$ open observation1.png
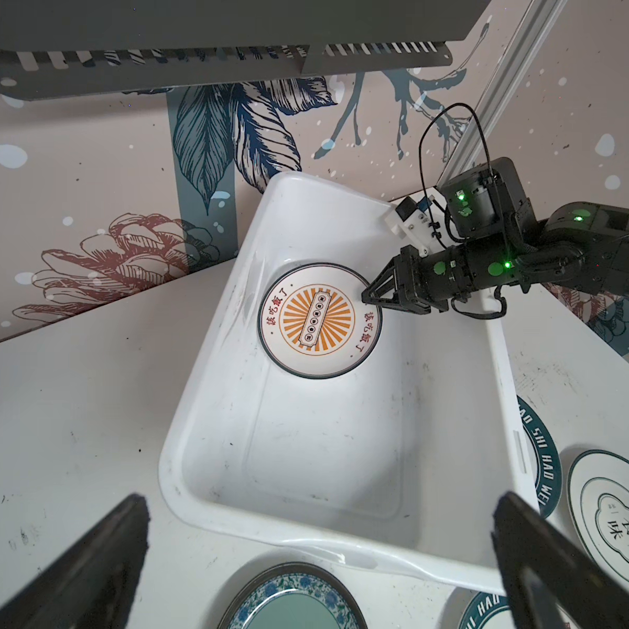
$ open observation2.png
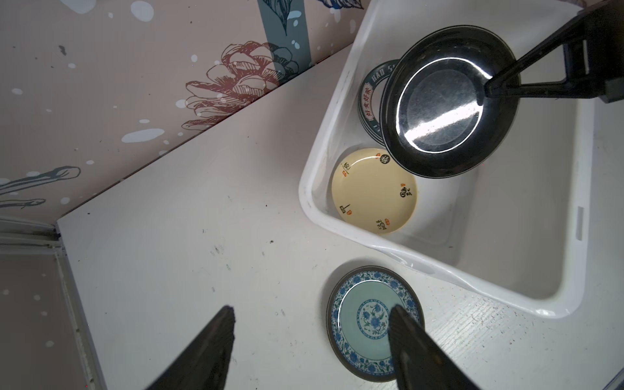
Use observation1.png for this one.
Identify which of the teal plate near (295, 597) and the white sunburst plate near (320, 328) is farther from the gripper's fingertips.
the white sunburst plate

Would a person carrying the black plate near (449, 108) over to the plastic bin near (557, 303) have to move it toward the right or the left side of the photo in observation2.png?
right

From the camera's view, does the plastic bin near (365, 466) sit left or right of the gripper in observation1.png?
right

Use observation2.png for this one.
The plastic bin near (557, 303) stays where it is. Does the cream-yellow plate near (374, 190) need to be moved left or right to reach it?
right

